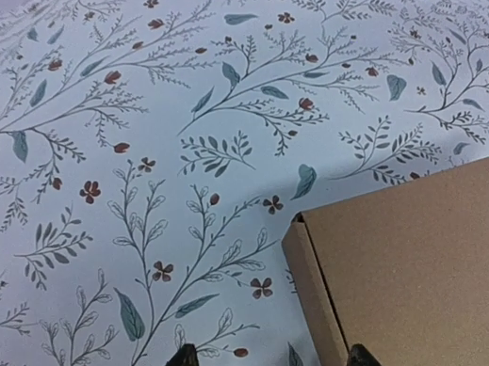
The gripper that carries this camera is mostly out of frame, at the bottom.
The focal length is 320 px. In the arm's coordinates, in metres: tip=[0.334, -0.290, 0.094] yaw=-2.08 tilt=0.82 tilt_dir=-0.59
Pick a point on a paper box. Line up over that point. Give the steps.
Paper box: at (435, 277)
Where the gripper would land: (259, 342)
Gap right in the picture ≈ 0.087 m
Gap up in the picture ≈ 0.030 m
Picture right, in the arm's axes = (cos(yaw), sin(yaw)) = (cos(-2.08), sin(-2.08)) = (-0.487, -0.873)
Picture up, in the arm's axes = (-sin(yaw), cos(yaw)) = (0.873, -0.487)
Move = gap right × picture right + gap up × picture up = 0.087 × (-0.487, -0.873) + 0.030 × (0.873, -0.487) = (-0.016, -0.091) m
Target = tip + move = (0.334, -0.290) + (-0.016, -0.091) = (0.318, -0.381) m
Distance to move = √((-0.016)² + (-0.091)²) = 0.092 m
Already lined up (within 0.02 m)? 0.092 ≥ 0.02, so no
